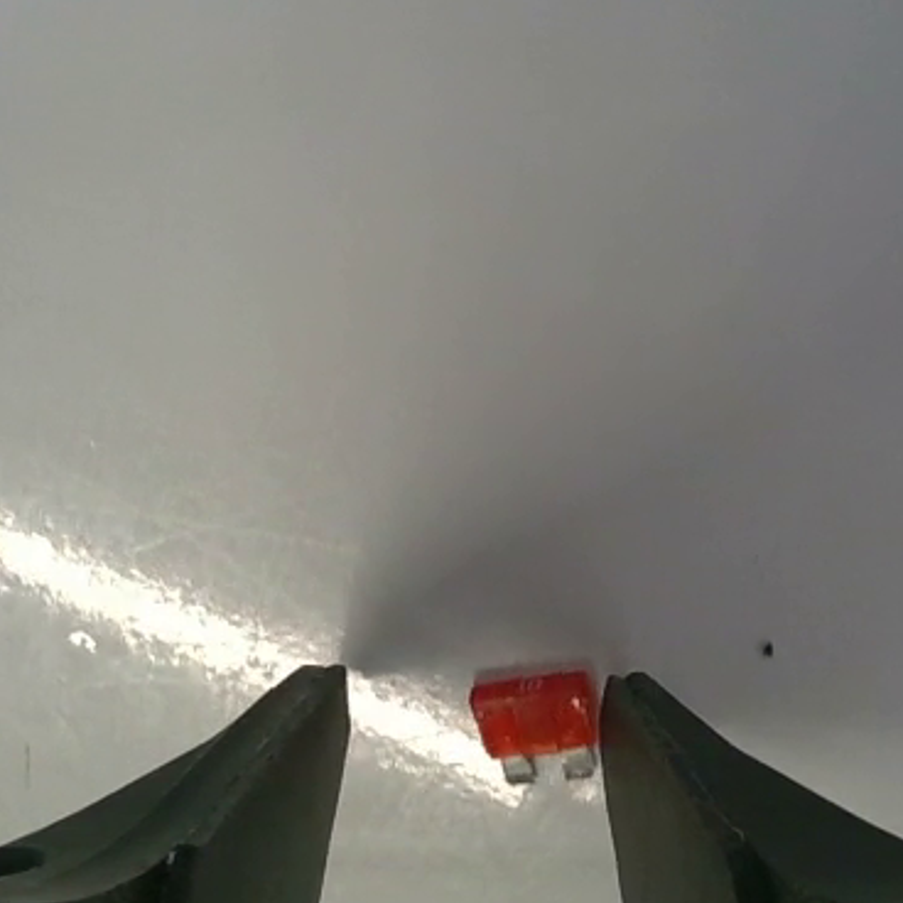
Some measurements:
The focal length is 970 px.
Prompt: Left or right: which way must the jaws travel to line up with the red fuse located at (x=536, y=715)?
Response: Horizontally, the red fuse located at (x=536, y=715) is offset from the gripper to the right.

